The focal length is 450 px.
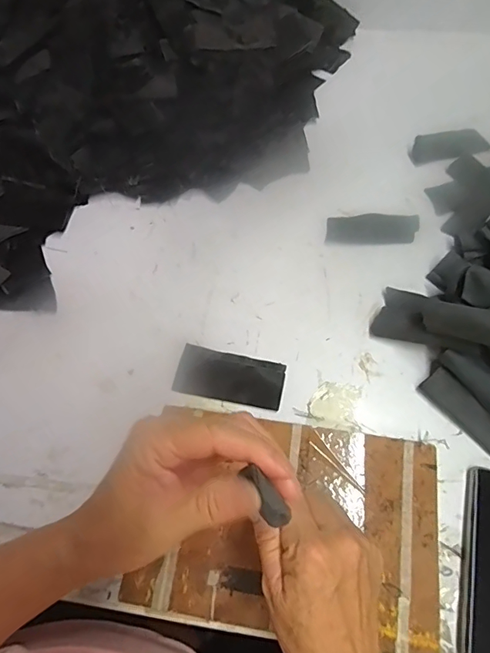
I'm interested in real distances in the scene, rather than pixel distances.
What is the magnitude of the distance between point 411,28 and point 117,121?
0.530 meters

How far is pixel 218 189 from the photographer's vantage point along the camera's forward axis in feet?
1.956

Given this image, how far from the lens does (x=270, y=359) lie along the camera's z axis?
1.608ft

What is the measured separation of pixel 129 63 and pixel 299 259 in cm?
36.1

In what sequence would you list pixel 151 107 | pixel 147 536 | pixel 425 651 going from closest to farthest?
pixel 147 536
pixel 425 651
pixel 151 107

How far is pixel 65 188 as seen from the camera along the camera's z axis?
0.585 m

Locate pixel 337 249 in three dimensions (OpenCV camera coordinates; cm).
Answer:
(11.4, -9.6, 55.2)

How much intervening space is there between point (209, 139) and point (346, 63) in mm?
304

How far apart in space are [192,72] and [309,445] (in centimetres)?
51.8

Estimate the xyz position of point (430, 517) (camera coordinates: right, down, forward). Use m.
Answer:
(0.167, 0.173, 0.404)

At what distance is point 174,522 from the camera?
207 mm

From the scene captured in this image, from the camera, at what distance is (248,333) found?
507 millimetres

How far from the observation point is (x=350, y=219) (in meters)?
0.559

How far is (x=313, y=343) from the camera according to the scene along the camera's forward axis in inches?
19.60

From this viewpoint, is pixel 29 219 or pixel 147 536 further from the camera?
pixel 29 219

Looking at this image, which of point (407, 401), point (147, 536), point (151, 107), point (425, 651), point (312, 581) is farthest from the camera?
point (151, 107)

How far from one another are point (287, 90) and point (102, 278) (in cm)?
37.3

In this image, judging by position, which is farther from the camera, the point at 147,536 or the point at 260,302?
the point at 260,302

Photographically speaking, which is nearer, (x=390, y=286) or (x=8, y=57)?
(x=390, y=286)

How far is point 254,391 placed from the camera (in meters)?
0.473

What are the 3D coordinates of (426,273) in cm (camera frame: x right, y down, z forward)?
(21.4, -6.2, 52.8)

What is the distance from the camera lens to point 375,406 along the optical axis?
462 millimetres

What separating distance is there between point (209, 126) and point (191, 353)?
309 millimetres
